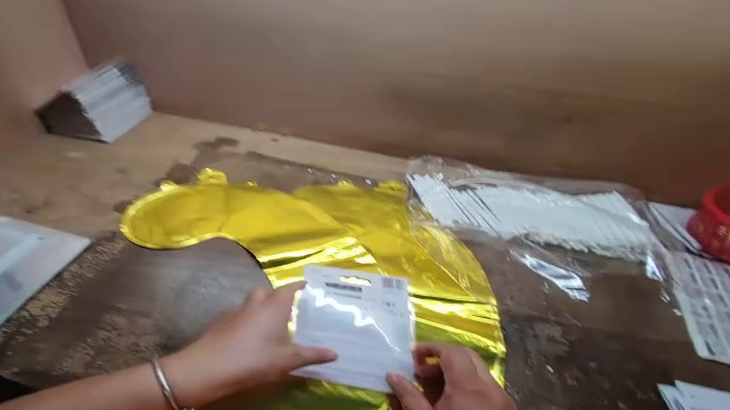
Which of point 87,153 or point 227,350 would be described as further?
point 87,153

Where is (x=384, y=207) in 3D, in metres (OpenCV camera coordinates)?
(0.023, 0.005, 0.526)

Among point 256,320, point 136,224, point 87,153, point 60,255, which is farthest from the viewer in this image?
point 87,153

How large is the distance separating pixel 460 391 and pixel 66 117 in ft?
2.344

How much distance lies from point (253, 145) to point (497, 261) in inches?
16.61

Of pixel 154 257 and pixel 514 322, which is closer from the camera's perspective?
pixel 154 257

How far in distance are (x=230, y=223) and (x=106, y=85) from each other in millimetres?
370

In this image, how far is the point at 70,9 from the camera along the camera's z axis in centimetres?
52.0

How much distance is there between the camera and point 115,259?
343 mm

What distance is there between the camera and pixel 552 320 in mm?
443

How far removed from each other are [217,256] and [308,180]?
224 mm

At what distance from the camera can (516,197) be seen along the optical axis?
59.9 centimetres

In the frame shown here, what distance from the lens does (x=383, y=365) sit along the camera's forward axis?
33.2cm

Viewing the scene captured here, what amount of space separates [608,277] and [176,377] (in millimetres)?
515

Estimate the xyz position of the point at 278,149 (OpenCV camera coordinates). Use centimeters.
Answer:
(-14.3, -12.6, 59.1)

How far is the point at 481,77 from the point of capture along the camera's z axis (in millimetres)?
542

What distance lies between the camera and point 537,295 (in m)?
0.469

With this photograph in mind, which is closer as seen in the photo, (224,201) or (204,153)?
(224,201)

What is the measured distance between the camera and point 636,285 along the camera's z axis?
0.529 metres

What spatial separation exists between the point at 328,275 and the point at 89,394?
270 millimetres

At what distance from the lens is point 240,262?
1.264 ft

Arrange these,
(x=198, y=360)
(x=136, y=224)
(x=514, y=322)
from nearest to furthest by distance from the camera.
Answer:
(x=198, y=360) < (x=136, y=224) < (x=514, y=322)

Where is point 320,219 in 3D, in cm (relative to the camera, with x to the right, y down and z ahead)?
(-5.8, 2.4, 47.5)
